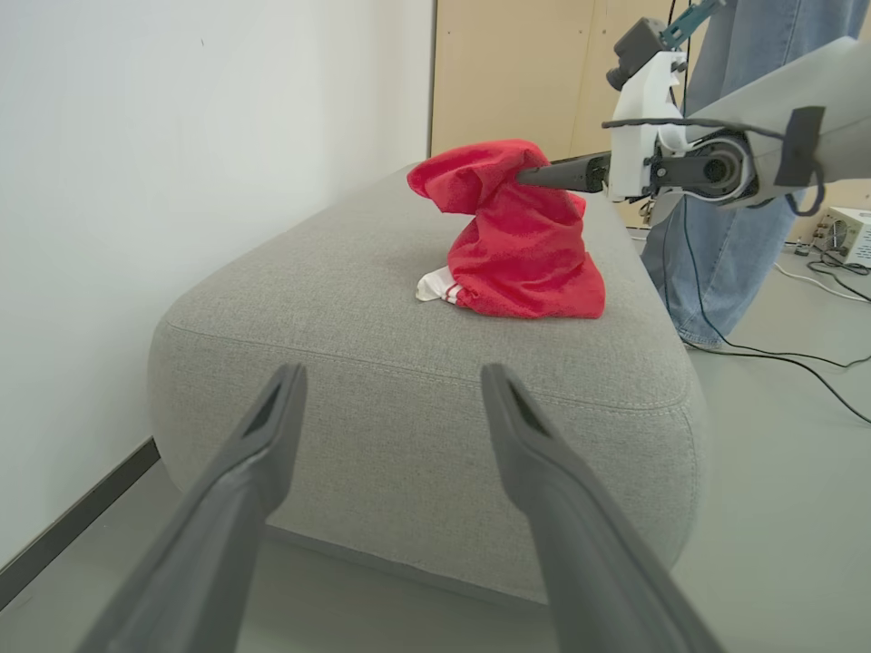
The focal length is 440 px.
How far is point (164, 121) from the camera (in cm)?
65.0
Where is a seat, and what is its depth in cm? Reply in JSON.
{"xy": [366, 273], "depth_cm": 49.3}
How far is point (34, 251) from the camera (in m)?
0.520
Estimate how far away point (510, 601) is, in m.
0.569
